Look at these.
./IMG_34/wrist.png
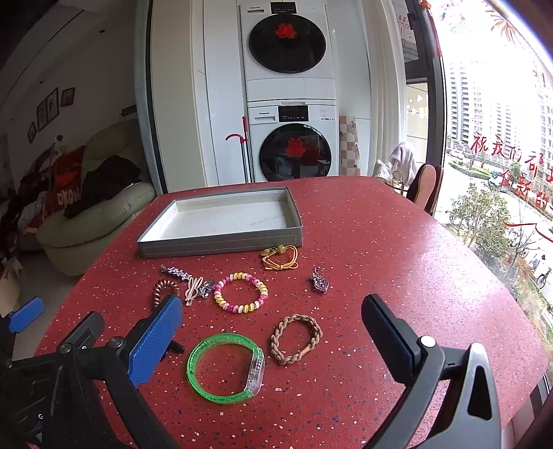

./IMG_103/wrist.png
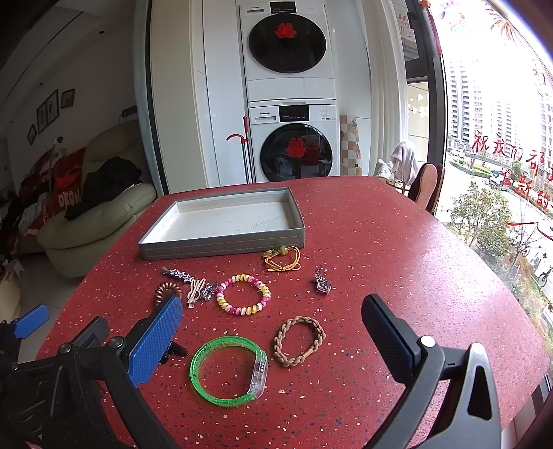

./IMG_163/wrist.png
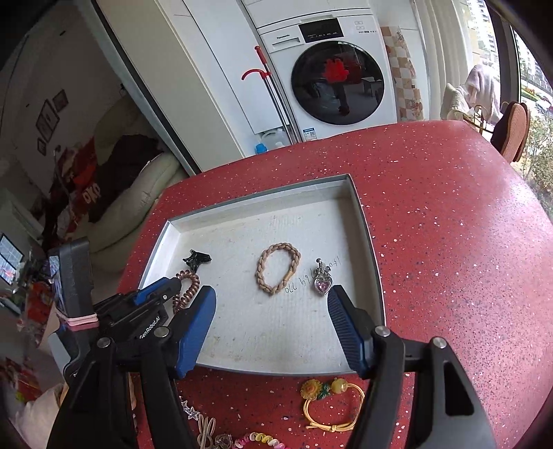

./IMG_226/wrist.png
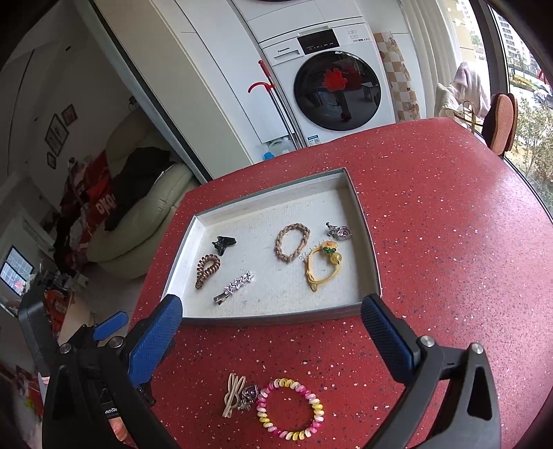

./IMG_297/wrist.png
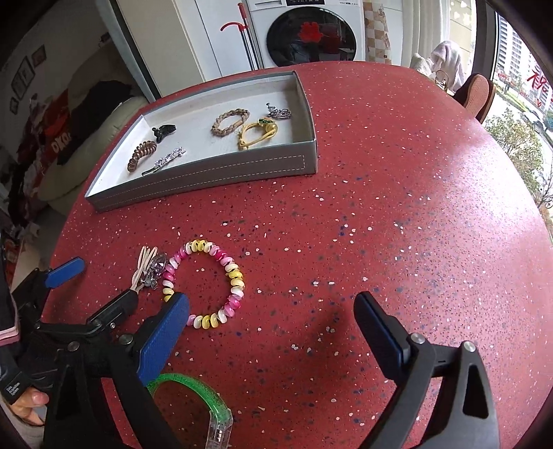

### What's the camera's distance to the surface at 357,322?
10.6 centimetres

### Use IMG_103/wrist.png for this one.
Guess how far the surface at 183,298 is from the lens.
26.1 centimetres

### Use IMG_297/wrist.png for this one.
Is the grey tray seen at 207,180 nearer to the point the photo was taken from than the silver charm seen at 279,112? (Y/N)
Y

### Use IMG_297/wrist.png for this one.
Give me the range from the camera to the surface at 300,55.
85.1 centimetres

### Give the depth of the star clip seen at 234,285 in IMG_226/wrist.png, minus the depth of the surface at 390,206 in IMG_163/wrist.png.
4.9 centimetres

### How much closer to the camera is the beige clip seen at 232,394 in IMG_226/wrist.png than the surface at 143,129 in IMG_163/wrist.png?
90.6 centimetres

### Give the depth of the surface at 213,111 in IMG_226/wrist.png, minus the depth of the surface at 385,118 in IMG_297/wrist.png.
62.7 centimetres

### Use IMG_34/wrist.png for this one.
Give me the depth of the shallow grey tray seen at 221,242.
33.1 centimetres

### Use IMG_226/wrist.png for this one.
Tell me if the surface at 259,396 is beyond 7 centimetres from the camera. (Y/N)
Y

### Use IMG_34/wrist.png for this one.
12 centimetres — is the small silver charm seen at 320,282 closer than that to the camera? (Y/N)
N

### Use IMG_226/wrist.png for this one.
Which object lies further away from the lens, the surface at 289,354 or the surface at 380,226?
the surface at 380,226

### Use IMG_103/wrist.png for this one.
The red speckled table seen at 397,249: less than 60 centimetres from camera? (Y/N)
Y

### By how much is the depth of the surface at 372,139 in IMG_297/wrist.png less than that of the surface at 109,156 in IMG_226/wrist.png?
113.9 centimetres

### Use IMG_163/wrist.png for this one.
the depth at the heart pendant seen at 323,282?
19.5 centimetres

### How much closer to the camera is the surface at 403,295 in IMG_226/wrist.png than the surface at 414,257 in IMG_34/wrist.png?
10.7 centimetres

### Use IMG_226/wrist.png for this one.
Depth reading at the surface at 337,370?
16.6 centimetres

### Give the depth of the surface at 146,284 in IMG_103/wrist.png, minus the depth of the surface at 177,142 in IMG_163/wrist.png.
-64.9 centimetres

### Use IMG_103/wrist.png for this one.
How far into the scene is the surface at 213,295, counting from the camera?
26.4 centimetres

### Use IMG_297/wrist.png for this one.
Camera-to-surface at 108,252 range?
19.0 centimetres

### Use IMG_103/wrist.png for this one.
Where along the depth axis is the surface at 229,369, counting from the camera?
17.4 centimetres

